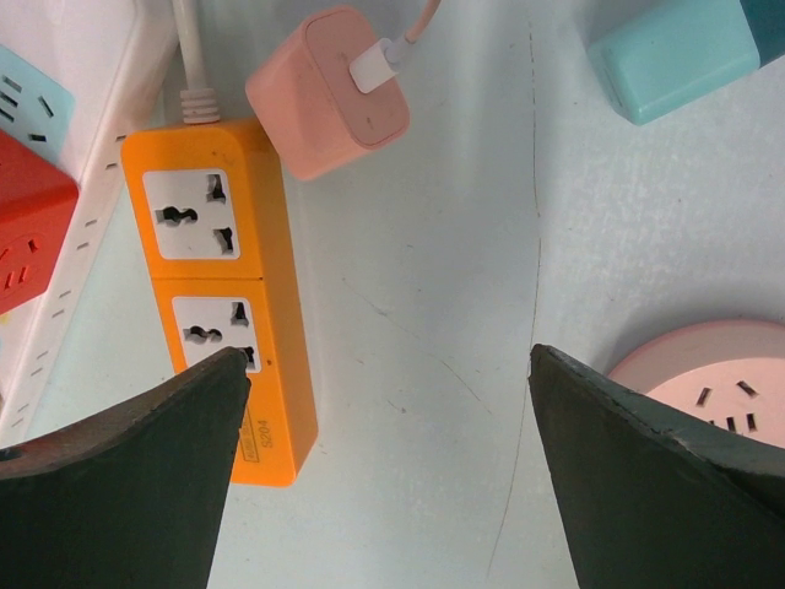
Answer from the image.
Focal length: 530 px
The orange power strip located at [202, 171] stays where it is. Does the teal plug located at [693, 43] need to be moved left or right to reach it? left
Which side should the gripper move toward to increase its distance from the pink round socket located at [741, 373]? left
Going by the picture alone, is the teal plug located at [693, 43] up or down from the pink round socket located at [741, 373]? One word. up
Toward the teal plug located at [693, 43] in the image: is the orange power strip located at [202, 171] moved up or down? up
